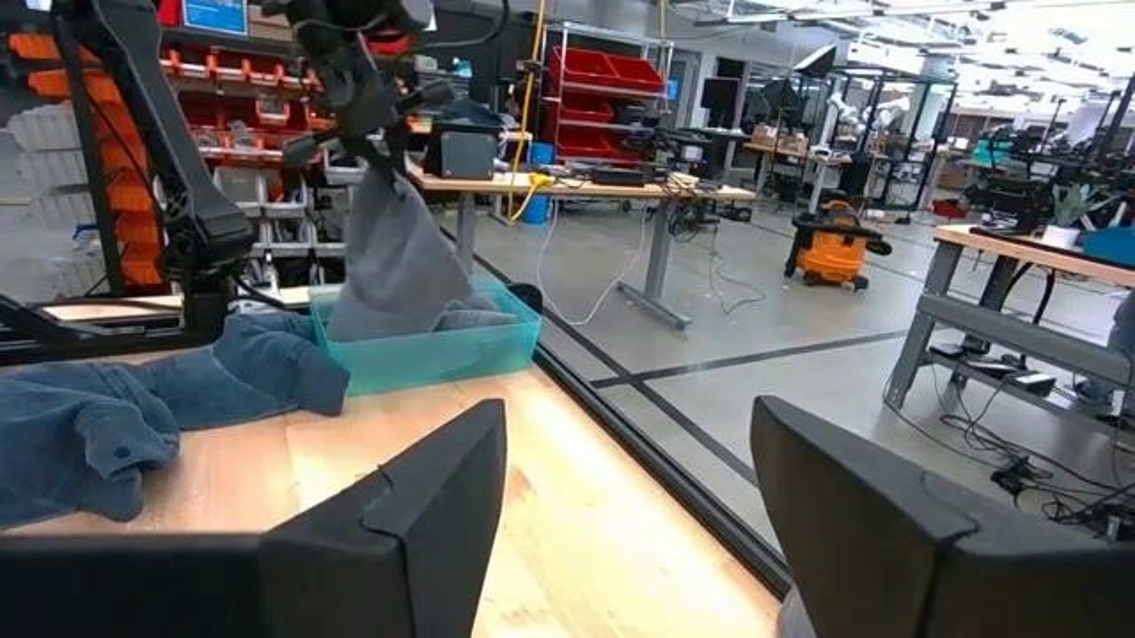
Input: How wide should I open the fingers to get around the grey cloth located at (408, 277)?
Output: 0.140 meters, roughly.
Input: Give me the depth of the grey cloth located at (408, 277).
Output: Depth: 0.635 meters.
